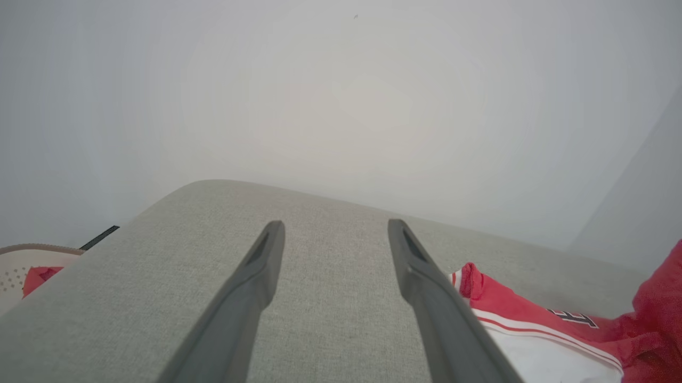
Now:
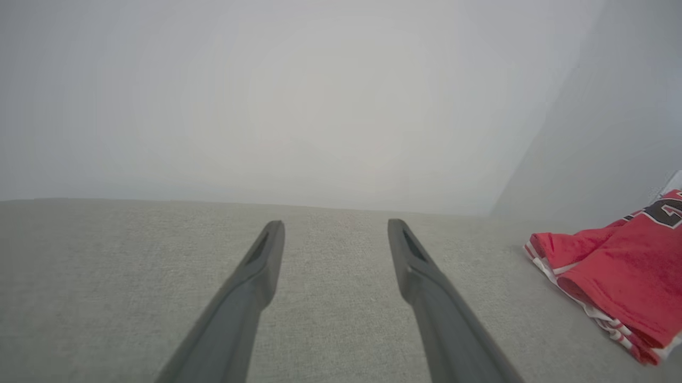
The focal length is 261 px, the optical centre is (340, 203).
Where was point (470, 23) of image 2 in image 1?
[551, 84]
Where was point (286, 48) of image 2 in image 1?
[402, 100]
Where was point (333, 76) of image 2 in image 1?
[432, 121]
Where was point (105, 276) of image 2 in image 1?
[297, 223]
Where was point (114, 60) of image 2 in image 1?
[293, 103]
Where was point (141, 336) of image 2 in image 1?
[323, 251]
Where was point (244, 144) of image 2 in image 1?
[359, 164]
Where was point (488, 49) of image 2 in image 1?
[568, 105]
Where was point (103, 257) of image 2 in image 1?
[293, 214]
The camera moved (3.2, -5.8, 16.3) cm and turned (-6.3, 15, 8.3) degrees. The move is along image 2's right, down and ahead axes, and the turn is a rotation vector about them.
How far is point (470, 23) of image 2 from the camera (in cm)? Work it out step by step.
In image 1: (551, 84)
Lens distortion: too large to triangulate
Depth by eye ~ 45.5 cm
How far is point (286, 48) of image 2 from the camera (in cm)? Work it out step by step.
In image 1: (402, 100)
Lens distortion: small
With the camera's turn undone = (402, 100) rotated by (6.3, -15, -8.3) degrees = (316, 64)
Parallax in x = 316 - 286 = 30 px
Pixels from centre = 316 - 340 = -24 px
Depth = (focal length * move right - pixels from centre * move ahead) / parallax = (261 * 3.2 - (-24) * 16.3) / 30 = (835.2 - (-391.2)) / 30 = 1226.4 / 30 = 40.9 cm
